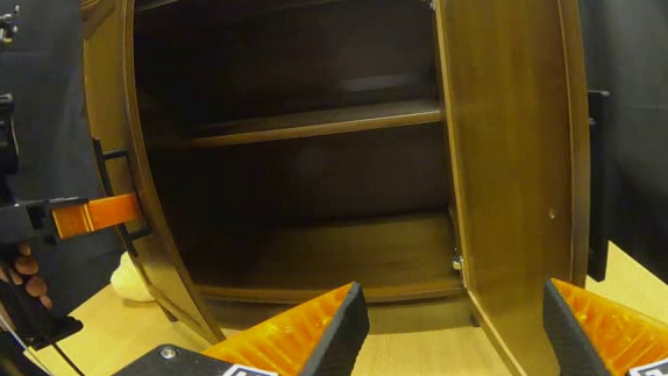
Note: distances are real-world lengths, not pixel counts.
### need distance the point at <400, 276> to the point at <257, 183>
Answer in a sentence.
It comes to 42.3 centimeters.

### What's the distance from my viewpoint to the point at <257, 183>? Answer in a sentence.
The point at <257, 183> sits about 84.2 centimeters away.

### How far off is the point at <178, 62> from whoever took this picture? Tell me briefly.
Somewhere near 69.7 centimeters.

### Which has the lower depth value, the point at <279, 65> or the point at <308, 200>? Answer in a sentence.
It looks like the point at <279, 65> is nearer.

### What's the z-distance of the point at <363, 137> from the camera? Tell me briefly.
76.3 centimeters.

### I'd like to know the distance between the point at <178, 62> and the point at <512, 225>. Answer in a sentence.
I'd say 71.6 centimeters.

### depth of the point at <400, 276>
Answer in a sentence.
It's 56.0 centimeters away.

